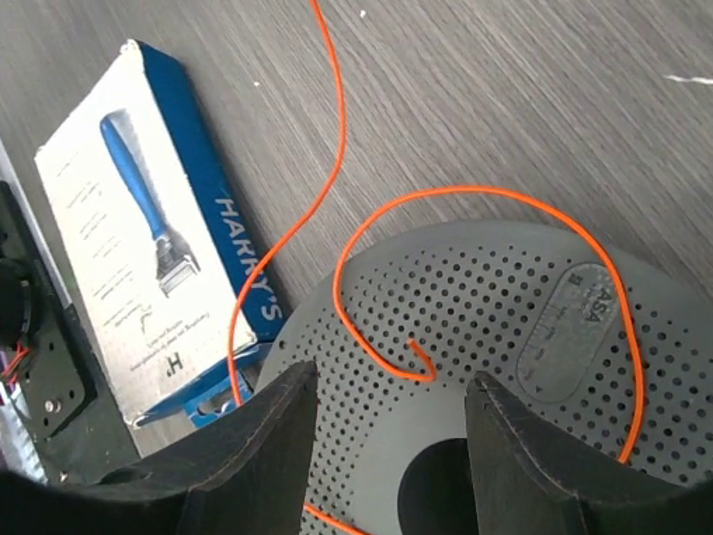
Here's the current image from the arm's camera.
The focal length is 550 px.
Side offset from my fingertips to the grey disc at 692,400?
A) 8 centimetres to the right
B) 8 centimetres to the left
A
